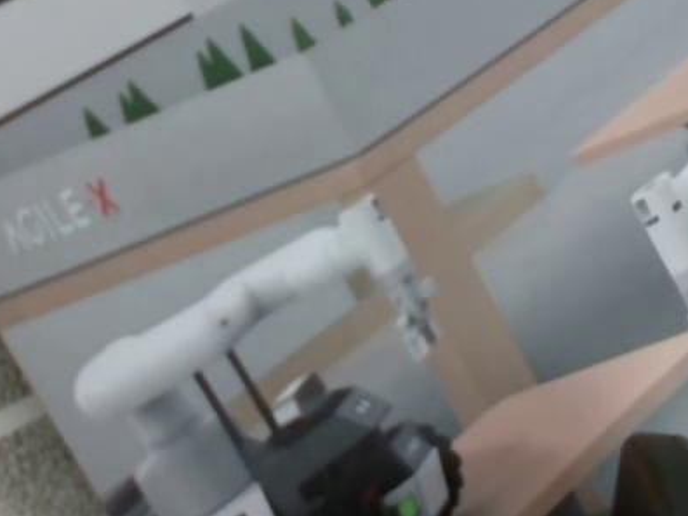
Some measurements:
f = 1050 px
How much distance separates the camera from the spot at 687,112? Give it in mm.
168
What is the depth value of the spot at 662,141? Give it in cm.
16.4
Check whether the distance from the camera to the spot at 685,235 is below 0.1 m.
no
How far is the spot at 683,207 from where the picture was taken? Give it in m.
0.164
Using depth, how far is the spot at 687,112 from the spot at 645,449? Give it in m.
0.076
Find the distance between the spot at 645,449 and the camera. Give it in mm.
110
